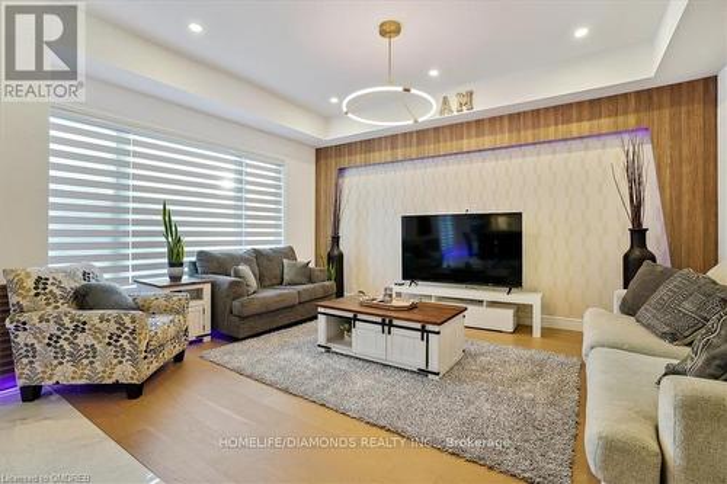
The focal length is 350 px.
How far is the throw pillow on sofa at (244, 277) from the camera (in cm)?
400.4
